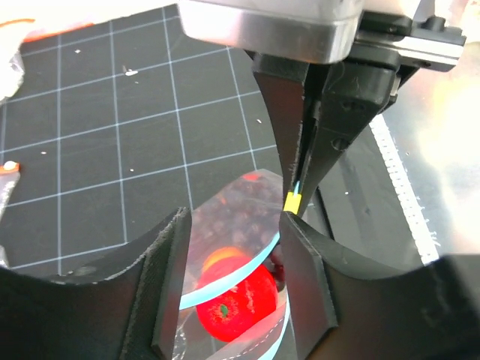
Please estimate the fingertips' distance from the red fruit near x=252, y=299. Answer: The straight-line distance between the gripper tips and the red fruit near x=252, y=299 is 0.157m.
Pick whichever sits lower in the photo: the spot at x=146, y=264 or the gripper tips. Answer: The spot at x=146, y=264 is lower in the photo.
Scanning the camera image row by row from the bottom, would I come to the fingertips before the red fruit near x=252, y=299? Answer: No.
